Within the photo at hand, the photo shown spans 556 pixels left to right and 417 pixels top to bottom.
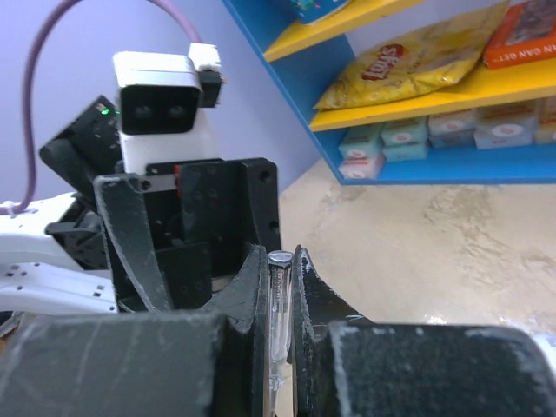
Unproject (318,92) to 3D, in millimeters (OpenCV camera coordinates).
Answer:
(57, -206, 578)

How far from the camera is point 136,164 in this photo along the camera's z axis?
0.201 meters

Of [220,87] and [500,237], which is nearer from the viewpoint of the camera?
[220,87]

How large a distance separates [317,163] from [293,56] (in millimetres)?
261

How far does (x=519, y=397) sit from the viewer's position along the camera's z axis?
0.030m

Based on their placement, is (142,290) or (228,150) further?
(228,150)

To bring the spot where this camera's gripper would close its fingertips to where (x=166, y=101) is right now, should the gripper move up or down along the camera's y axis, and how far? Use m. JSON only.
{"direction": "up", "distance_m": 0.078}

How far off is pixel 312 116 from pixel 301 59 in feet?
0.299

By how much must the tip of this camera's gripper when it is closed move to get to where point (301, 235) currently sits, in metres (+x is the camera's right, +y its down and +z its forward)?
(0.030, 0.022, 0.468)

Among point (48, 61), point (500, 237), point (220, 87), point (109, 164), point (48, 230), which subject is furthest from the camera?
point (48, 61)

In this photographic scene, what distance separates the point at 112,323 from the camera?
0.034 meters

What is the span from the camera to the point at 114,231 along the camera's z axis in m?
0.174

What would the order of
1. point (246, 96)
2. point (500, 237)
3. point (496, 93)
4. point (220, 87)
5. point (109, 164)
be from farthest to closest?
point (246, 96) > point (500, 237) > point (496, 93) > point (109, 164) > point (220, 87)

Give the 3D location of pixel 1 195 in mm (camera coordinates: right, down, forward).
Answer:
(-452, -29, 538)

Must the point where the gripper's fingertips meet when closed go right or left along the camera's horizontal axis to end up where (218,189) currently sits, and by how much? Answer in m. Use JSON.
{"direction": "left", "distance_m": 0.040}

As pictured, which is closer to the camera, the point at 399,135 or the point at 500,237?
the point at 500,237

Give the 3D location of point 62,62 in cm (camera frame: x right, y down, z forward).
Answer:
(-33.9, -23.2, 51.6)

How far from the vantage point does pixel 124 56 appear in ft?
0.551

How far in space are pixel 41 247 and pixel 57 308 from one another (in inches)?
4.50

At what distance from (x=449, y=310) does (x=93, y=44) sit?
0.627 metres

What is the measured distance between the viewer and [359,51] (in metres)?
0.636

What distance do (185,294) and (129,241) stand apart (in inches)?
2.03

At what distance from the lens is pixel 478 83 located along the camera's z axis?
0.394m

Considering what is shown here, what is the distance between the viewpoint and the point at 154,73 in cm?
17.1

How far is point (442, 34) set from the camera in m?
0.478

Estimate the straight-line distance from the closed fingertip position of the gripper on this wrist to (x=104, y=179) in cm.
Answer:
10.0

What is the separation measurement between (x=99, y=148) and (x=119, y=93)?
0.096 metres
